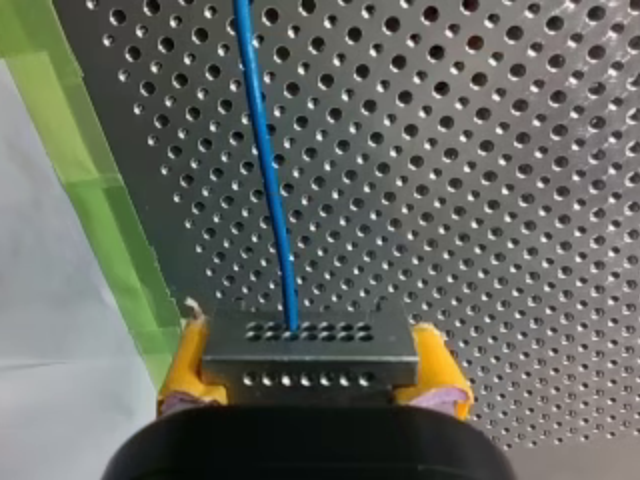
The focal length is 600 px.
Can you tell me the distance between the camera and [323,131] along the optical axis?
360 mm

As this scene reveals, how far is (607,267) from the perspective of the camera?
399 millimetres

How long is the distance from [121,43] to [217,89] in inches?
2.24

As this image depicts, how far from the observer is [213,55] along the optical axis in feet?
1.10

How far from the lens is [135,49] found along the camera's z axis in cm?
33.8

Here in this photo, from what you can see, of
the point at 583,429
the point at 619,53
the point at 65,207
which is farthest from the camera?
the point at 583,429

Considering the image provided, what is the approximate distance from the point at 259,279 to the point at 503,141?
18.3 centimetres

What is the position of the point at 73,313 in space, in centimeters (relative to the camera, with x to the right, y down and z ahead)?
(-18.8, 5.6, 45.3)

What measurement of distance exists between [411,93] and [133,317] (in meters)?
0.26

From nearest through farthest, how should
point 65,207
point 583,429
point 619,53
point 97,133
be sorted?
point 619,53 → point 97,133 → point 65,207 → point 583,429

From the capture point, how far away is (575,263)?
1.308 ft

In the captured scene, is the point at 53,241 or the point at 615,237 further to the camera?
the point at 53,241

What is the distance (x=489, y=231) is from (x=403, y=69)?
12.3 centimetres

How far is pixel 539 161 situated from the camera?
36.1 cm

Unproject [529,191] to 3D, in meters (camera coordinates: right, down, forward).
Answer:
(0.126, -0.030, 0.371)

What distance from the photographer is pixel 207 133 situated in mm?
360

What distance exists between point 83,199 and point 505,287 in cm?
28.7

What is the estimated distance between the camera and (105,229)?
403 mm

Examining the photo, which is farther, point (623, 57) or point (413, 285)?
point (413, 285)

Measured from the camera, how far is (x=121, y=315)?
0.45 metres

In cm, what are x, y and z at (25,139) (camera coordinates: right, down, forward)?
(-18.3, -6.3, 37.1)

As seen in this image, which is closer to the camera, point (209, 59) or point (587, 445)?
point (209, 59)

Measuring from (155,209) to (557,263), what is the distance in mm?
265
